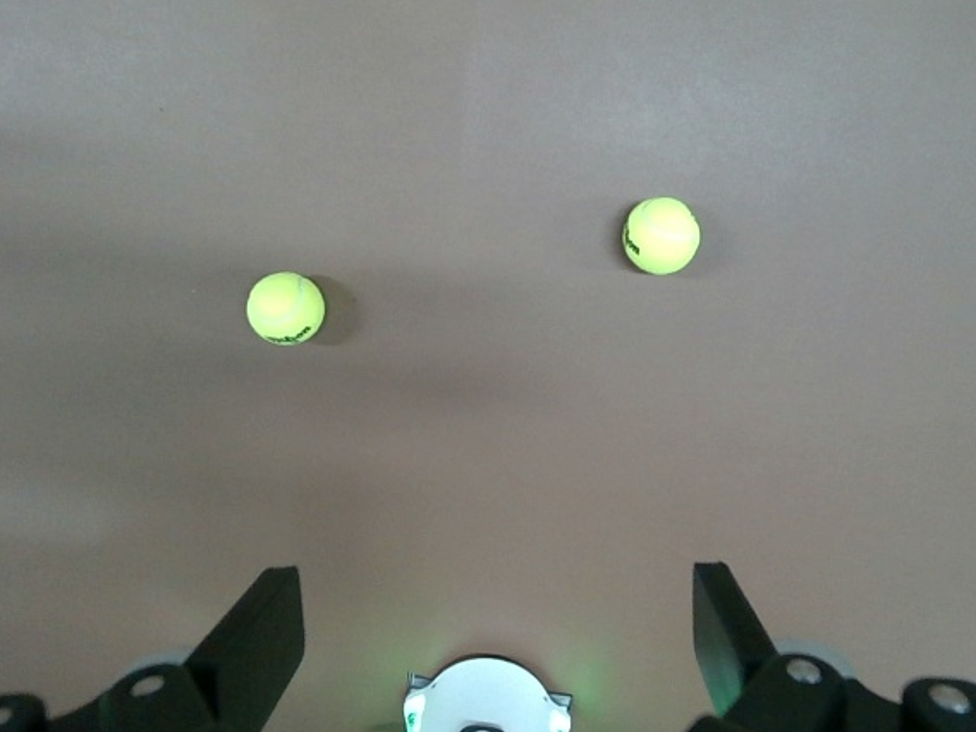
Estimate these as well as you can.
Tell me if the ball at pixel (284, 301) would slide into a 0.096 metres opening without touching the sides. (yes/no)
Yes.
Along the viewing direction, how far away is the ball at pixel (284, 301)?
Approx. 59.3 centimetres.
